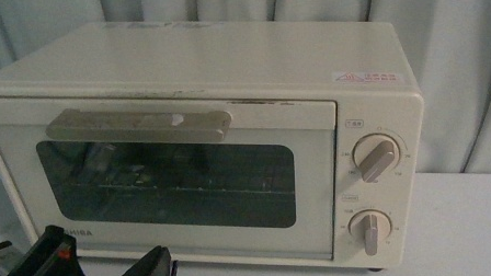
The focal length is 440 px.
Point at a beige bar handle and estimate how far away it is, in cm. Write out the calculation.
Pixel: (140, 123)
Edges: (47, 125), (229, 127)
Apparent span = sqrt((229 - 47)^2 + (127 - 125)^2) = 182 px
Real span: about 13.4 cm
Distance = focal length * real span / apparent span = 440 * 13.4 / 182 = 32.4 cm
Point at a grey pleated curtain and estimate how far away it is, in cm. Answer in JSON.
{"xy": [469, 15], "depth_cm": 47.8}
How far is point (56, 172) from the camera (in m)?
0.383
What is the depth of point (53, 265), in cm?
29.1
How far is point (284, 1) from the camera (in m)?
0.474
